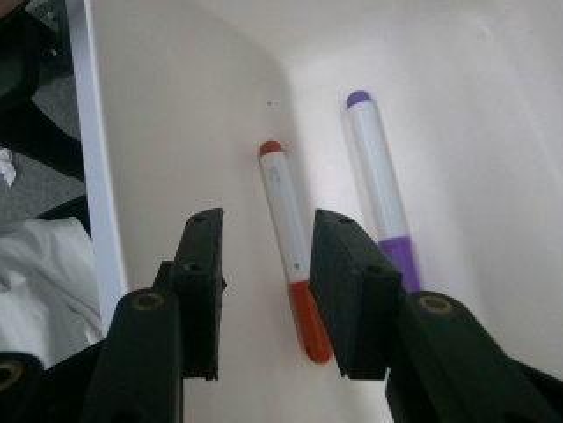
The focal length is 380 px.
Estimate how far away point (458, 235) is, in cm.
20.3
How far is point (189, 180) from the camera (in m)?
0.159
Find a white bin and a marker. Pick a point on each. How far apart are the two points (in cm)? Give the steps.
White bin: pixel (224, 74), depth ≈ 20.8 cm
Marker: pixel (280, 196), depth ≈ 22.7 cm
Gap across the image ≈ 7.3 cm
Depth gap = 22.7 - 20.8 = 1.9 cm
Straight-line distance = √(gap across the image² + depth gap²) = √(7.3² + 1.9²) = 7.5 cm
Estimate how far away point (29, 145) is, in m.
0.454
